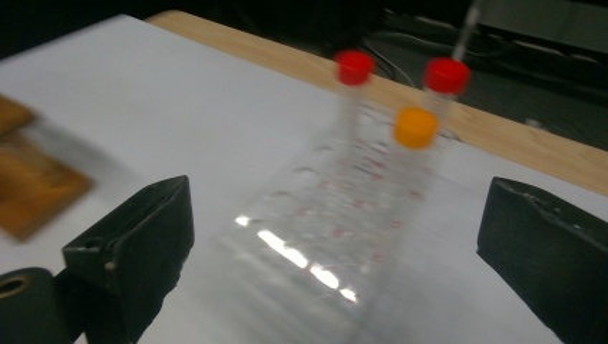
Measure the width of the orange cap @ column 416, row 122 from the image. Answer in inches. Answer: 0.7 in
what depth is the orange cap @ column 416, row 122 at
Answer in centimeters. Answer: 14.9 cm
